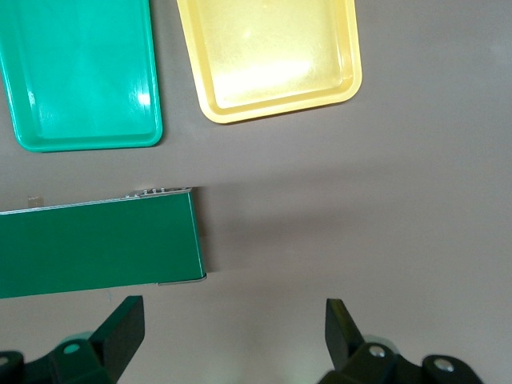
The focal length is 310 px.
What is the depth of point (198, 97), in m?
0.506
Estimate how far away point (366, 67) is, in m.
0.512
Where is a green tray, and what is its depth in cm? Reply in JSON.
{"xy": [81, 72], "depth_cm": 52.0}
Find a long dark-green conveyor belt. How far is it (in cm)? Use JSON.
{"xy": [96, 249], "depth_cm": 51.1}
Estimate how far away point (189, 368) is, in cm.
64.2
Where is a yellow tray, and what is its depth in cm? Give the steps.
Pixel: (267, 57)
Edge pixels: (191, 63), (358, 45)
Apparent span = sqrt((358 - 191)^2 + (63 - 45)^2) = 168 px
True span: about 26.7 cm
Depth = focal length * true span / apparent span = 310 * 26.7 / 168 = 49.3 cm
